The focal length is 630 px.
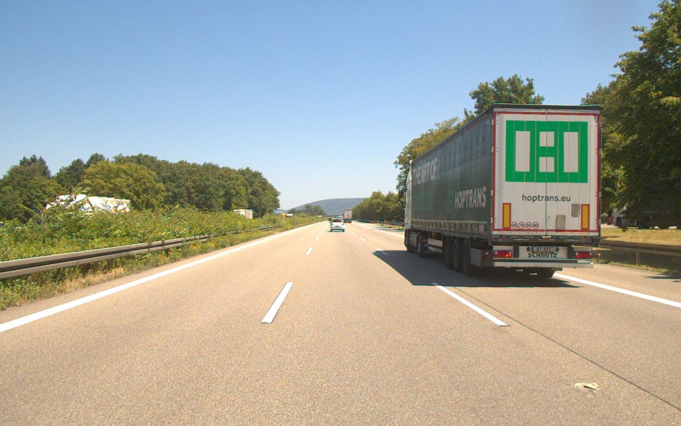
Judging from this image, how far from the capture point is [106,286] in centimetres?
1434

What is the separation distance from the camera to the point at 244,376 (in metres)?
6.23

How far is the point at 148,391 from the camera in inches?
225

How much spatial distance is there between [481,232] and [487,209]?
1.92 meters

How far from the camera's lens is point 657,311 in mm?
10620

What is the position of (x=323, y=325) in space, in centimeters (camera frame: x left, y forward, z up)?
(24, 916, -155)

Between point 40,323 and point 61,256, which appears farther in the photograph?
point 61,256

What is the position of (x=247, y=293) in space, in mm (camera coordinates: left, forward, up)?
(1935, 13234, -1591)

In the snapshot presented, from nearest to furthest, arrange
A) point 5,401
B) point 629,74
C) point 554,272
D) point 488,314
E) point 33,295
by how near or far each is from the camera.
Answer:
1. point 5,401
2. point 488,314
3. point 33,295
4. point 554,272
5. point 629,74

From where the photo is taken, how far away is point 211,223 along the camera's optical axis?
31.9 meters

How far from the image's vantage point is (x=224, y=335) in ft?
27.8

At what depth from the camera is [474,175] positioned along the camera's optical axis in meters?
16.4

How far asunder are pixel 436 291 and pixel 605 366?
22.6ft

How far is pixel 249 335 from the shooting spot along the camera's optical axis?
27.7 ft

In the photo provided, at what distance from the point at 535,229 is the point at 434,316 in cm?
442

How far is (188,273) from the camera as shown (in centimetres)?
1797

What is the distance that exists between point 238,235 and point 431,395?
36.1 metres

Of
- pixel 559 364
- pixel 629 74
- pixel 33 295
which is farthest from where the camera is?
pixel 629 74

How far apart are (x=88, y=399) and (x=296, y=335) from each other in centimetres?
330

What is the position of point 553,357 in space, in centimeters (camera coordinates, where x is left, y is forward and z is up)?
(-239, 707, -155)

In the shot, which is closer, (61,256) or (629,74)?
(61,256)

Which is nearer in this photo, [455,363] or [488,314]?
[455,363]

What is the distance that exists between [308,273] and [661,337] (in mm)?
11039
